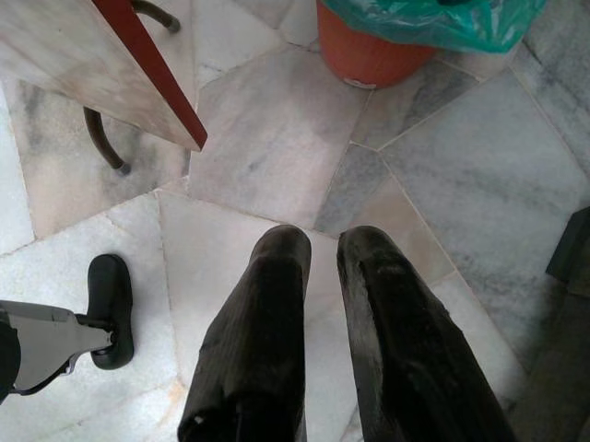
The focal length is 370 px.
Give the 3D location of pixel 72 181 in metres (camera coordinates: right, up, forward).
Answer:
(-0.398, 0.066, 0.662)

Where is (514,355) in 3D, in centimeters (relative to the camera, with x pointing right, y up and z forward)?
(39.5, -24.6, 65.5)

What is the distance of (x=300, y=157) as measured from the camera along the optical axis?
0.67 metres

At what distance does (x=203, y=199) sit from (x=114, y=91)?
0.38 meters

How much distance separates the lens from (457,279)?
2.165 feet

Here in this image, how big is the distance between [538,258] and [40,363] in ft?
2.53

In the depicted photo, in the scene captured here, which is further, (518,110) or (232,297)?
(518,110)

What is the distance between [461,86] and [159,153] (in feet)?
1.85

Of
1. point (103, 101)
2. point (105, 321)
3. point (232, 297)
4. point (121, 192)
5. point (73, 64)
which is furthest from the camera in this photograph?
point (121, 192)

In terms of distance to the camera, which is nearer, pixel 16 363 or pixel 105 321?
pixel 16 363

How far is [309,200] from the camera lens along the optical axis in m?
0.66

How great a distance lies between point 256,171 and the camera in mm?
666

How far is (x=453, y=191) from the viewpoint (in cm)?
66.6

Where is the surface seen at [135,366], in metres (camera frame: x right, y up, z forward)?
(-0.279, -0.260, 0.648)

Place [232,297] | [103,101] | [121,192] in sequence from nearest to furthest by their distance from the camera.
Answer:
[232,297] < [103,101] < [121,192]

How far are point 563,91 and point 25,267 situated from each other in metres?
1.03

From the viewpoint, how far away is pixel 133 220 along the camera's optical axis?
658mm

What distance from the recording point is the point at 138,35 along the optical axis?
8.30 inches

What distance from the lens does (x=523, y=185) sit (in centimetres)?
67.0

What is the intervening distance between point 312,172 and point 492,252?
0.35 m

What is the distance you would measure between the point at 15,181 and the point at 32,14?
60.1 cm

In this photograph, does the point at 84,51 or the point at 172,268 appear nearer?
the point at 84,51

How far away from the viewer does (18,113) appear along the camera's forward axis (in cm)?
66.9
